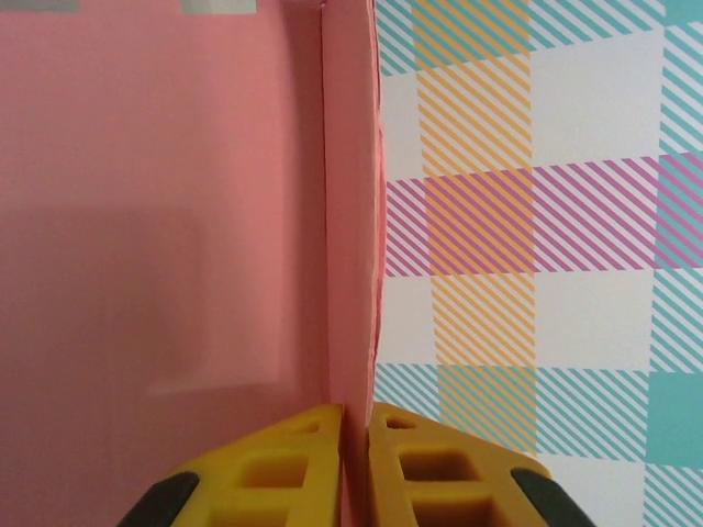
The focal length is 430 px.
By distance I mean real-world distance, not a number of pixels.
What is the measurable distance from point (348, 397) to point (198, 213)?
67 mm

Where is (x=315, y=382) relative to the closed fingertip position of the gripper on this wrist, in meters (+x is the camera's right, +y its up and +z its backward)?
(-0.010, 0.001, -0.032)

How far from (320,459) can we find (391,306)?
0.342 metres

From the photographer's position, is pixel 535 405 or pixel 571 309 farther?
pixel 535 405

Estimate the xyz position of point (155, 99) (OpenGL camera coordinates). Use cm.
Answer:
(-5.2, 4.5, -11.6)

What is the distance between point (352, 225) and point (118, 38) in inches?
3.27

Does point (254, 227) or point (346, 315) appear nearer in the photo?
point (346, 315)

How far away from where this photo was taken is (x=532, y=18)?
321mm

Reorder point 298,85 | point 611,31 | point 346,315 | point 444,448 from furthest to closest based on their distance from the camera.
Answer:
1. point 611,31
2. point 298,85
3. point 346,315
4. point 444,448

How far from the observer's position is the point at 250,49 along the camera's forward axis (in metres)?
0.116

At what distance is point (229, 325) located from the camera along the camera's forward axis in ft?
0.415

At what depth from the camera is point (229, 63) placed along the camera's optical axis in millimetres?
116

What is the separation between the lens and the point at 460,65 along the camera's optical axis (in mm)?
342

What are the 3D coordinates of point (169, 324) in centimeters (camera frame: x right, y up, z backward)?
(-5.4, -1.8, -13.2)

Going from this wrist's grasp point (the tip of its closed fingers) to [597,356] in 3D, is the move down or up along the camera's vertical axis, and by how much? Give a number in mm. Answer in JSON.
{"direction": "down", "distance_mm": 43}

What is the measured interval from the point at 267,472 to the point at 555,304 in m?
0.350

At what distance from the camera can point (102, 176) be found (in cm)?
11.7

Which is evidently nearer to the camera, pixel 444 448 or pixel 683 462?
pixel 444 448

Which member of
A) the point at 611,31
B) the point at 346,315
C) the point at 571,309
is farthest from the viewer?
the point at 571,309

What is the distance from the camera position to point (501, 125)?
1.129ft

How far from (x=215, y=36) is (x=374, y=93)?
0.060 m

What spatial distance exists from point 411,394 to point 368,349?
1.187ft

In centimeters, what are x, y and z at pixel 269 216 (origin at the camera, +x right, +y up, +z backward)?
(-2.2, 1.4, -12.1)

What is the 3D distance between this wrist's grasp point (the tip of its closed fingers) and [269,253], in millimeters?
54

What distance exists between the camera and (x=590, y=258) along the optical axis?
0.348m

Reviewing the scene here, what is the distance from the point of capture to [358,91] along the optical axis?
89 mm

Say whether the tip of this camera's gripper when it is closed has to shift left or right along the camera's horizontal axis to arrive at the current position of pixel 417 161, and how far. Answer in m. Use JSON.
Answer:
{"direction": "right", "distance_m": 0.060}
